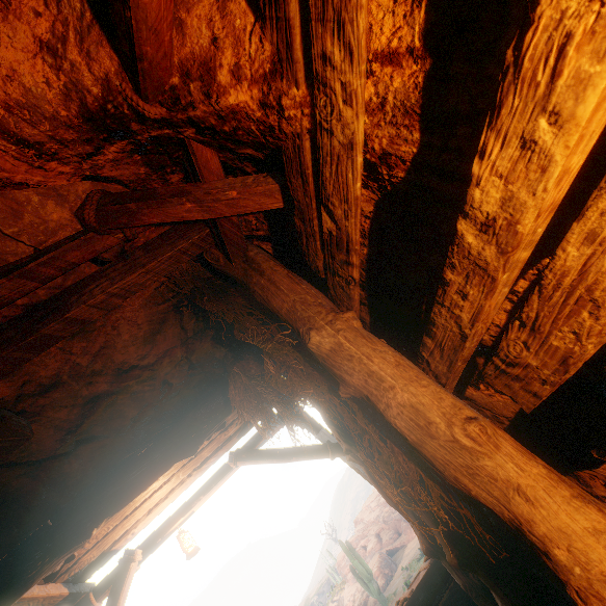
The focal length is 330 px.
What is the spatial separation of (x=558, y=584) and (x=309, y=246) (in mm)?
3507

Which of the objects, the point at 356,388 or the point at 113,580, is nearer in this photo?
the point at 356,388

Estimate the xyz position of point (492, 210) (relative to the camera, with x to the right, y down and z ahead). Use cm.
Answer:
(60, -30, 105)

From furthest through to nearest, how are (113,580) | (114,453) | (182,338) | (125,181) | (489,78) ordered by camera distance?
(113,580), (114,453), (182,338), (125,181), (489,78)

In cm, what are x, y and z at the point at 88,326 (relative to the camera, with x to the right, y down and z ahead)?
(-176, 19, 272)

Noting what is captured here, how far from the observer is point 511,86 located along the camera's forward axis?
820 millimetres

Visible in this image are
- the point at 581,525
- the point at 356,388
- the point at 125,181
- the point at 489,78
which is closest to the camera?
the point at 489,78

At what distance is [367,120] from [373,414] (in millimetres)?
1734

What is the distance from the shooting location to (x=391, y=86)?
3.87 ft

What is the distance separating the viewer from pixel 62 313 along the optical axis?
2183mm

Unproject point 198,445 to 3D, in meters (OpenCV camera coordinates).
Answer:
(-1.29, 1.75, 4.14)

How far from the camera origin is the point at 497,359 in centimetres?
148

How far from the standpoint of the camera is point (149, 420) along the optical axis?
375 centimetres

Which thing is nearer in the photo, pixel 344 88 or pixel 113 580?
pixel 344 88

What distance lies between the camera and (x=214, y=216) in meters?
2.10

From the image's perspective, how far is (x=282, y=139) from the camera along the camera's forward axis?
1.62 m

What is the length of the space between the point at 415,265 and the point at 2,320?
2751mm

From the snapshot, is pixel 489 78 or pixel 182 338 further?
pixel 182 338

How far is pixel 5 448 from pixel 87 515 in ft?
5.98

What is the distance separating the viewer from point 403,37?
1084 millimetres

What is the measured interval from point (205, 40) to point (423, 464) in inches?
97.7

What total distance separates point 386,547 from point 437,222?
33.7 meters

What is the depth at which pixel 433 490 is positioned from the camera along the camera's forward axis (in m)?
1.92
